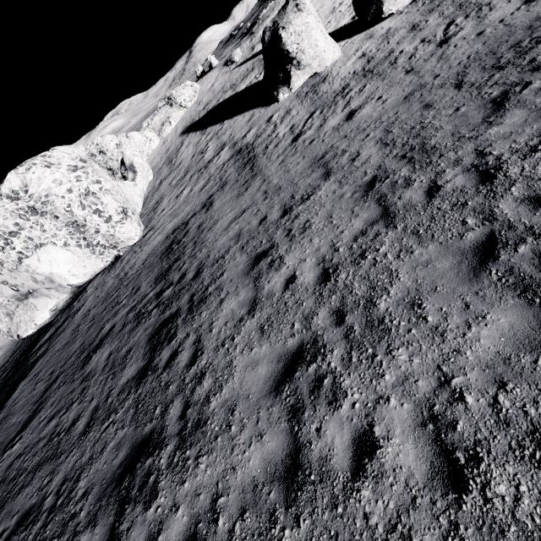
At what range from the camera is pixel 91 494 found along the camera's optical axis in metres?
6.11

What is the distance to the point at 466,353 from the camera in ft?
12.9

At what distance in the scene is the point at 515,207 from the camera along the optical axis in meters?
5.07

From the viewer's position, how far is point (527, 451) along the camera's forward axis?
9.82ft

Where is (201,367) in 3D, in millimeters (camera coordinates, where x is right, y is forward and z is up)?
(-1749, 6867, -2457)

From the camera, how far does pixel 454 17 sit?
1408cm

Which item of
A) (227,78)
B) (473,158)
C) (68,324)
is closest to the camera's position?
(473,158)

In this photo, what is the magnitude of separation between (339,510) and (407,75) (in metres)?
15.9

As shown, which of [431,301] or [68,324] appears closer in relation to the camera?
[431,301]

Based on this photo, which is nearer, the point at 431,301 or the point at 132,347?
the point at 431,301

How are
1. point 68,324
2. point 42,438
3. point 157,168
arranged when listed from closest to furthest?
point 42,438, point 68,324, point 157,168

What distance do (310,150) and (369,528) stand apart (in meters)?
12.9

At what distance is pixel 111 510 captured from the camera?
5496 millimetres

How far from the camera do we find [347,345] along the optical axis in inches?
199

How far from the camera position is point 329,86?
17.3 m

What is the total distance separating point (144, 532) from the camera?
4.80 m

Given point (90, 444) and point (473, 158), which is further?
point (90, 444)

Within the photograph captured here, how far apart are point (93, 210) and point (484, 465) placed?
65.9ft

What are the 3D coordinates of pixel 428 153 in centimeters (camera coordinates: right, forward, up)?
(449, 766, 332)

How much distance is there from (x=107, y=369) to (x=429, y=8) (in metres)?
26.5

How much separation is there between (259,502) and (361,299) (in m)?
3.84

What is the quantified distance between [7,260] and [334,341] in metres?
20.4

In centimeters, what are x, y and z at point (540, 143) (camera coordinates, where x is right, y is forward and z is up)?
(576, 577, 271)
